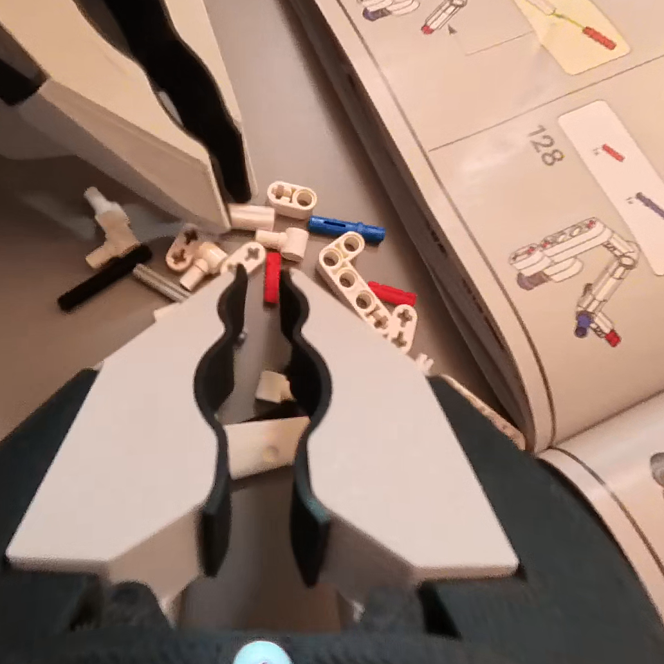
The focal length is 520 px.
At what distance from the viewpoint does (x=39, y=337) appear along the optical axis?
144 mm

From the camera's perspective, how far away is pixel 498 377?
0.16 metres

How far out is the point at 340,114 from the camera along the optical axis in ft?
0.57

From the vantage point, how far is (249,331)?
0.512ft

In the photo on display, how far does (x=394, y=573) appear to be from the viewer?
67mm
